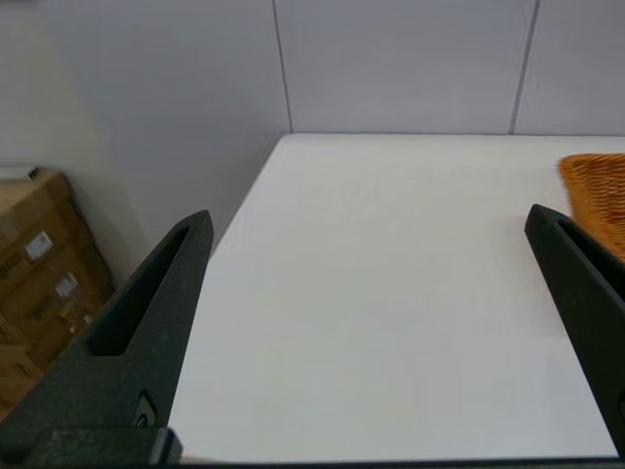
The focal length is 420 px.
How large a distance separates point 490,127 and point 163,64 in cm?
58.2

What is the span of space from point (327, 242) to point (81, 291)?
895 mm

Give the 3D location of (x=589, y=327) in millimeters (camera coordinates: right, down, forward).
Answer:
(62, 21, 89)

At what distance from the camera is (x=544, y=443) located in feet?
1.007

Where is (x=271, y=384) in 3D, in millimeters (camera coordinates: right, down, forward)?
(-36, 133, 374)

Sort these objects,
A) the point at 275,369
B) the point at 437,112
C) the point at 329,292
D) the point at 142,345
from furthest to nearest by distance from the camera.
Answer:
1. the point at 437,112
2. the point at 329,292
3. the point at 275,369
4. the point at 142,345

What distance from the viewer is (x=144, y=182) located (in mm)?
935

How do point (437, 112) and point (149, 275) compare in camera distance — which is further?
point (437, 112)

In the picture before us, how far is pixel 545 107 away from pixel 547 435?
0.563 metres

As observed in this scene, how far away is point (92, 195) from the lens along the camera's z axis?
106.0 centimetres

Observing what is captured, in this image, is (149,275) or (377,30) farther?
(377,30)

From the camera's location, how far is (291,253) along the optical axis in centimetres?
51.4

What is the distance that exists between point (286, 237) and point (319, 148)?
246 mm

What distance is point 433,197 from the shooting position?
583 mm

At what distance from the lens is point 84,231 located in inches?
44.83

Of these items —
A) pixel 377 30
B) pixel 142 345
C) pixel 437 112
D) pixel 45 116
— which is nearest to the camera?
pixel 142 345

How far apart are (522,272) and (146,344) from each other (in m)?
0.458

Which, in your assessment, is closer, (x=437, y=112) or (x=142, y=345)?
(x=142, y=345)

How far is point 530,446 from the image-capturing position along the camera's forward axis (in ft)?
1.005

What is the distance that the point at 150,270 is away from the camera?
9.7 centimetres

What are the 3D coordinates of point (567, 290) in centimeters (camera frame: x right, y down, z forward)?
(6.3, 1.4, 9.8)

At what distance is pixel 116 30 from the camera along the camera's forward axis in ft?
2.397

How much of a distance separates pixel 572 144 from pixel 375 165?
338 mm
